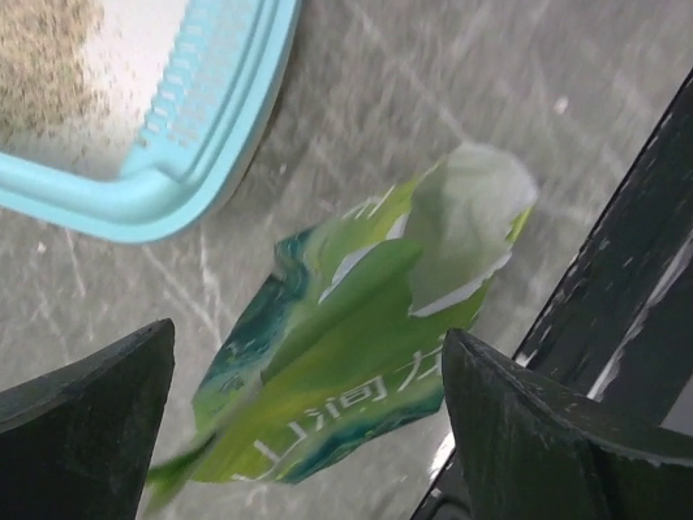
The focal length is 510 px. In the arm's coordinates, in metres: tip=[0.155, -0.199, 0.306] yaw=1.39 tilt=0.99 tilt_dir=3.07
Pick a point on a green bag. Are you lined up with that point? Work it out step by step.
Green bag: at (327, 362)
Spot straight below the gripper: (338, 332)
Offset right in the picture ≈ -0.007 m
Offset up in the picture ≈ -0.015 m
Picture right, in the arm's axes = (cos(yaw), sin(yaw)) = (cos(1.39), sin(1.39)) = (0.180, 0.984)
Picture up, in the arm's axes = (-sin(yaw), cos(yaw)) = (-0.984, 0.180)
Move = offset right * picture right + offset up * picture up = -0.007 * (0.180, 0.984) + (-0.015) * (-0.984, 0.180) = (0.013, -0.010) m
Goal = tip + move = (0.155, -0.199) + (0.013, -0.010) = (0.168, -0.209) m
Distance to move = sqrt(0.013^2 + (-0.010)^2) = 0.016 m
Lined up (within 0.02 m)? 0.016 < 0.02, so yes
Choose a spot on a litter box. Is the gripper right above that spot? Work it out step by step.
Litter box: at (197, 29)
Spot straight below the gripper: (338, 332)
Offset right in the picture ≈ -0.129 m
Offset up in the picture ≈ 0.223 m
Picture right, in the arm's axes = (cos(yaw), sin(yaw)) = (cos(1.39), sin(1.39)) = (0.180, 0.984)
Picture up, in the arm's axes = (-sin(yaw), cos(yaw)) = (-0.984, 0.180)
Move = offset right * picture right + offset up * picture up = -0.129 * (0.180, 0.984) + 0.223 * (-0.984, 0.180) = (-0.243, -0.087) m
Goal = tip + move = (0.155, -0.199) + (-0.243, -0.087) = (-0.088, -0.286) m
Distance to move = sqrt((-0.243)^2 + (-0.087)^2) = 0.258 m
Lined up (within 0.02 m)? 0.258 >= 0.02, so no
